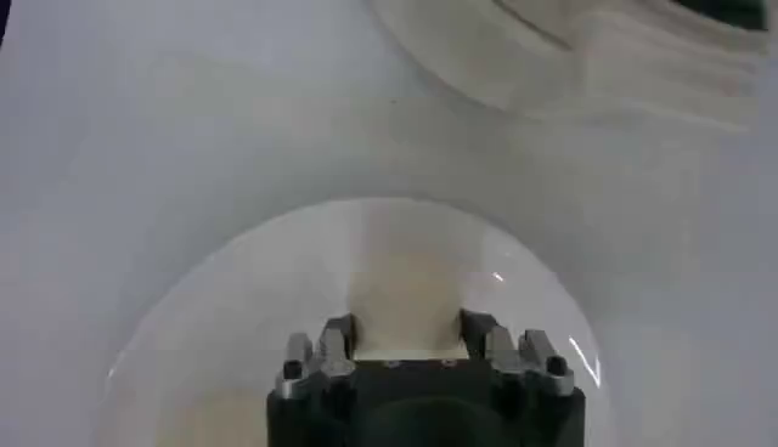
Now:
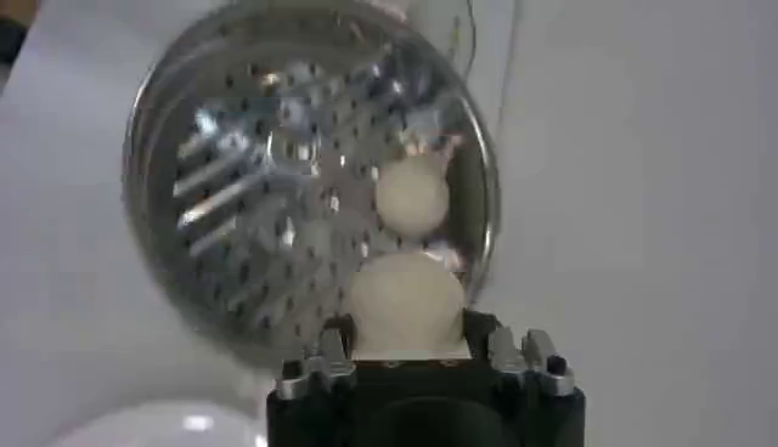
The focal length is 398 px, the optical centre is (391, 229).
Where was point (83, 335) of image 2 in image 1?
[245, 103]
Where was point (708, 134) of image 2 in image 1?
out of view
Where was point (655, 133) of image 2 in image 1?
out of view
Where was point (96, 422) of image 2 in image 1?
[283, 225]
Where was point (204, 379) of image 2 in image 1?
[427, 185]
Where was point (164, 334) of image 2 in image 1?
[361, 109]
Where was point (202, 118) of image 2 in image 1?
out of view
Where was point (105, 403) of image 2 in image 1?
[288, 211]
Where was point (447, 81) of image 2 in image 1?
out of view
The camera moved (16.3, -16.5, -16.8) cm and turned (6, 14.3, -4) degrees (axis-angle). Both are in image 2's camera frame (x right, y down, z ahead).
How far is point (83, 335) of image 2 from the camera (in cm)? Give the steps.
Match in image 1: (245, 103)
Lens distortion: small
With the camera's turn undone = (245, 103) rotated by (-6, -14.3, 4) degrees = (134, 120)
Parallax in y = 120 − 335 = -215 px
Pixels from centre = 120 − 229 = -109 px
Depth = (focal length × move down − pixels from centre × move ahead) / parallax = (398 × (-16.5) − (-109) × (-16.8)) / (-215) = (-6567 − 1831.2) / (-215) = -8398.2 / (-215) = 39.1 cm
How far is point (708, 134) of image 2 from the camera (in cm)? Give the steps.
Match in image 1: out of view, so can't triangulate
Depth ≈ 84.5 cm
